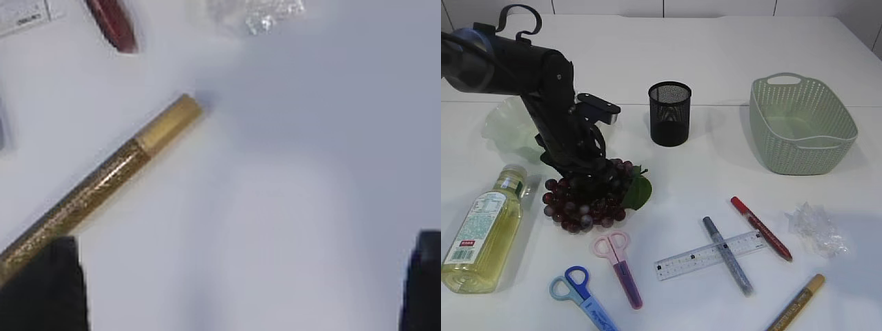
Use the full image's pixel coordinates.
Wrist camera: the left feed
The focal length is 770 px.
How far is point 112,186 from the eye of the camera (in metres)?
0.365

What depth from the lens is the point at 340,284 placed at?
1.159ft

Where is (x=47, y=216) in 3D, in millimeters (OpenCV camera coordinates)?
(-80, 23, 368)

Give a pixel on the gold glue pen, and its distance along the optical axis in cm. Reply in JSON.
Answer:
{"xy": [91, 191], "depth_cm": 36.4}

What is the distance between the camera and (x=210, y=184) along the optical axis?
366 millimetres

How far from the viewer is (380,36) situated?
35.6cm

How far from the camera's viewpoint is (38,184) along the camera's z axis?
379 millimetres

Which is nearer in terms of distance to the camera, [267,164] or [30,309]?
[30,309]

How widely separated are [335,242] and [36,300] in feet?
0.877

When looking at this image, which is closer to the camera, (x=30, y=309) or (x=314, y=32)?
(x=30, y=309)

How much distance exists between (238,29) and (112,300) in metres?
0.141

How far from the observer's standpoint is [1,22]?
14.58 inches

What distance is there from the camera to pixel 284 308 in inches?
14.05

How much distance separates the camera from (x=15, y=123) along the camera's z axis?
384 millimetres

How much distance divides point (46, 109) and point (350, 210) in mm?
155

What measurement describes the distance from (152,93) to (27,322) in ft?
0.932

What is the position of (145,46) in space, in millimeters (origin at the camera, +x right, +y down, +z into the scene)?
(-37, -58, 375)
